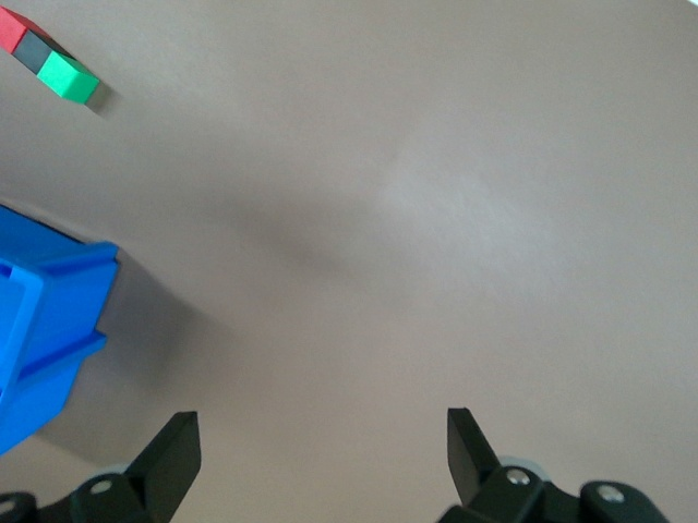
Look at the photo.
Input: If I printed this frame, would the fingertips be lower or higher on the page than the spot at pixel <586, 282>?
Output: Lower.
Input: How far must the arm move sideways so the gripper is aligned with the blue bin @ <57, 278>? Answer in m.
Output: Left 0.268 metres.
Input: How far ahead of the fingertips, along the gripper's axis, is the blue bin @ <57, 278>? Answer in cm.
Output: ~24.2 centimetres.
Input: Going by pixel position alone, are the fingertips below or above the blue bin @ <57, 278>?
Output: Below.
